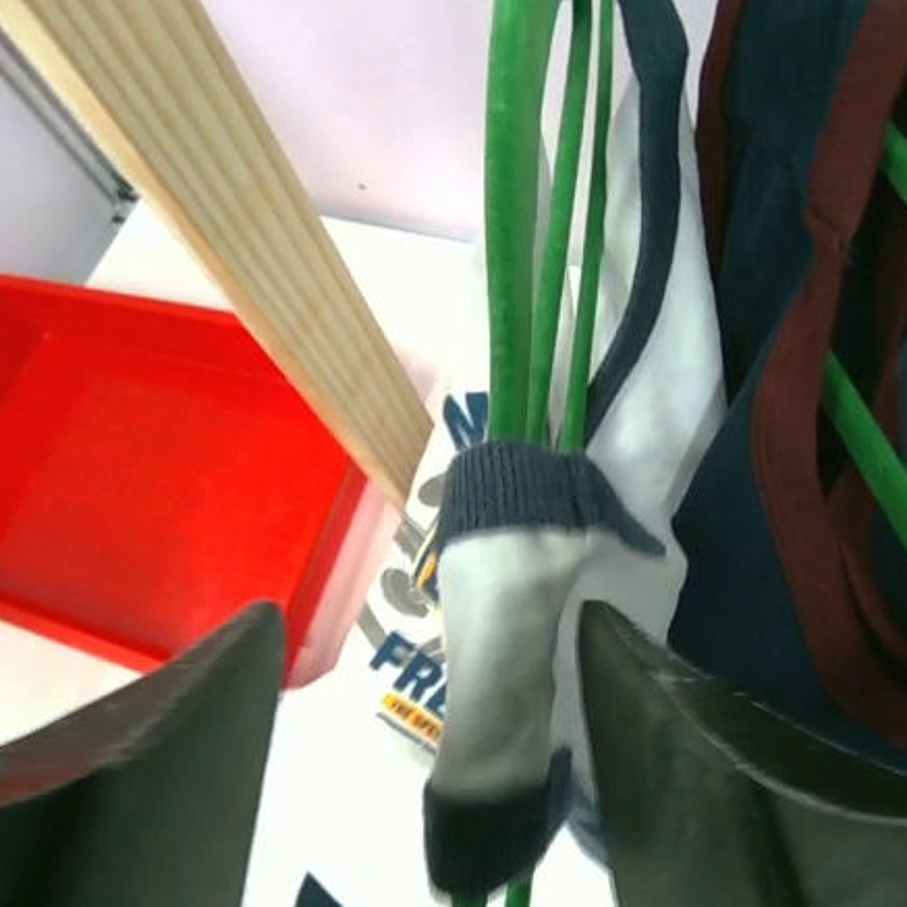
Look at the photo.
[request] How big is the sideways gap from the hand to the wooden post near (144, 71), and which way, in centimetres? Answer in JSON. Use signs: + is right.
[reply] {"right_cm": -7.8}
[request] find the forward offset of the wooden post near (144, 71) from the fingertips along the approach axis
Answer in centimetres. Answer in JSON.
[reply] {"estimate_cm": 14.6}
